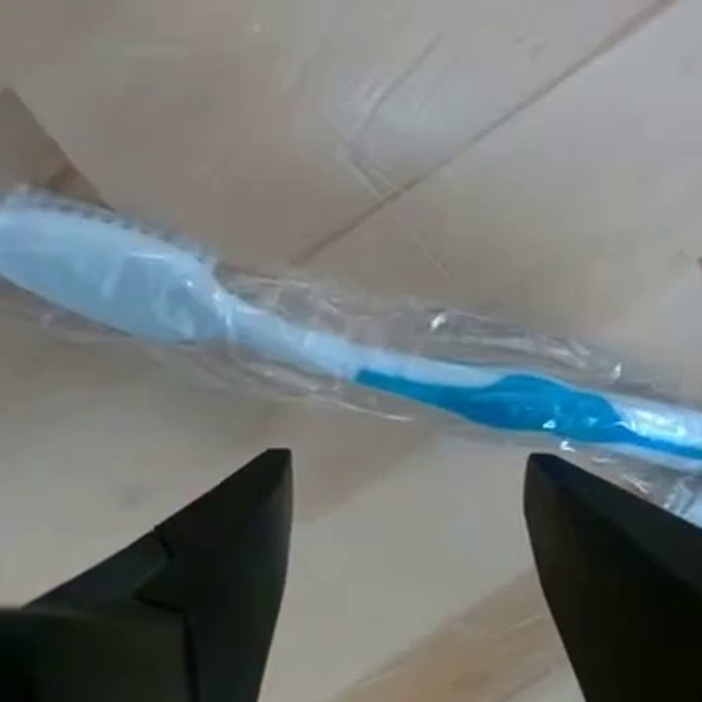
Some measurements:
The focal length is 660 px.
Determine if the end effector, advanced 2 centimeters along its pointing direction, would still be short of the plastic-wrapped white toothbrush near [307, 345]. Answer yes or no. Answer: No
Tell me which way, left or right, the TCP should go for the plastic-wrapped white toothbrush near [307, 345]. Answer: left
